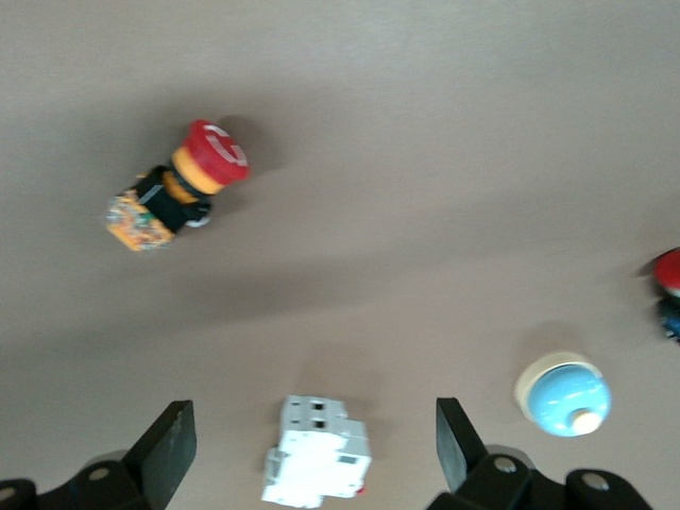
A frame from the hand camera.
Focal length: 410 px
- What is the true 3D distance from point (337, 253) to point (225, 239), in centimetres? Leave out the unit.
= 7.1
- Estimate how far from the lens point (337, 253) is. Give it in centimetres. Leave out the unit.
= 26.9
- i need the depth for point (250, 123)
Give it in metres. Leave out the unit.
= 0.233
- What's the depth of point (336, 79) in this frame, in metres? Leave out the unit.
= 0.227
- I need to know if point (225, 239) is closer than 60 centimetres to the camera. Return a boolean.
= true
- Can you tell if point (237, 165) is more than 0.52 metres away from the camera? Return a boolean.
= false
